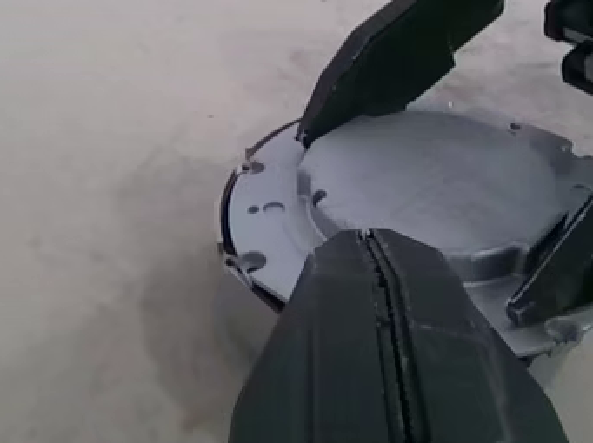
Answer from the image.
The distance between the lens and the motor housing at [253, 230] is 16 cm.
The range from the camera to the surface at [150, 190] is 22 cm.
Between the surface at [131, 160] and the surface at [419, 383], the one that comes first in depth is the surface at [419, 383].
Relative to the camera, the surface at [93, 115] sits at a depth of 24 cm.
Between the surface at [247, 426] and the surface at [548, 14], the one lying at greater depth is the surface at [548, 14].
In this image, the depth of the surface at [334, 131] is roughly 18 cm.
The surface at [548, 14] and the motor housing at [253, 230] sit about 10 cm from each other.
